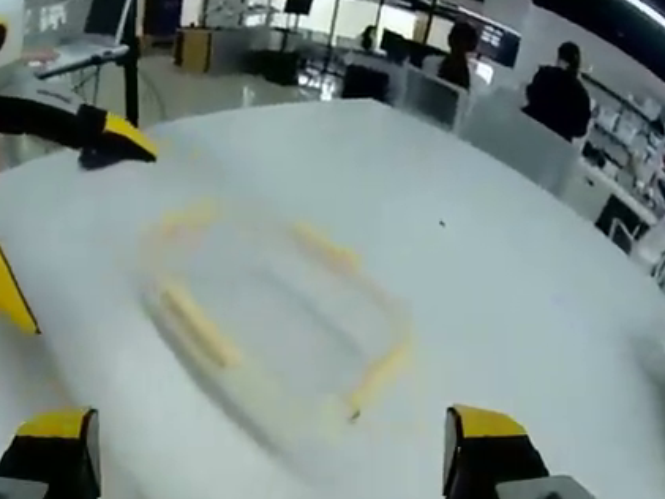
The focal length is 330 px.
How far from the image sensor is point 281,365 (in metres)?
0.231

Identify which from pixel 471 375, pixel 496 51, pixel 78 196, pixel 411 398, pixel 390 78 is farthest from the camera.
pixel 390 78

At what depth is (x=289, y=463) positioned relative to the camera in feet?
0.576

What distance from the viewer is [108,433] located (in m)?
0.150

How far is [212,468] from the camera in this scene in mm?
159

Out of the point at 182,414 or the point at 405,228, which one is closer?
the point at 182,414

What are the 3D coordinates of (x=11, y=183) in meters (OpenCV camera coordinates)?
(-0.445, -0.099, 0.303)

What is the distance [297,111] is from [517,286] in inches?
24.06

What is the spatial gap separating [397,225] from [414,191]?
126mm

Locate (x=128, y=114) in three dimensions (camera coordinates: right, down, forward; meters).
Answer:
(-0.489, -0.345, 0.668)

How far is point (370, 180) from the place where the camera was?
1.686 ft

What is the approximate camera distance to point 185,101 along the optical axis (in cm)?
295.1

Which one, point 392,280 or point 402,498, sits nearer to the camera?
point 402,498

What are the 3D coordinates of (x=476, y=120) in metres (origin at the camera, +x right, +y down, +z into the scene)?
(0.702, -0.596, 1.402)

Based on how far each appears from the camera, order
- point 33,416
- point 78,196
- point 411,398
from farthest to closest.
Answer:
point 78,196, point 411,398, point 33,416

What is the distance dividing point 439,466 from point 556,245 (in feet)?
1.726

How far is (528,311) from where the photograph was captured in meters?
0.358

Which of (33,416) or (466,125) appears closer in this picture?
(33,416)

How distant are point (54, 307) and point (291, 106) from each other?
0.716 meters

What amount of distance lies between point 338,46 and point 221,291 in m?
4.713

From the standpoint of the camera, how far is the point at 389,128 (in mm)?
809

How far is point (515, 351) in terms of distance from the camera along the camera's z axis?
30.1 cm

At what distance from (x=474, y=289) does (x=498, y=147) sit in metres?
1.141
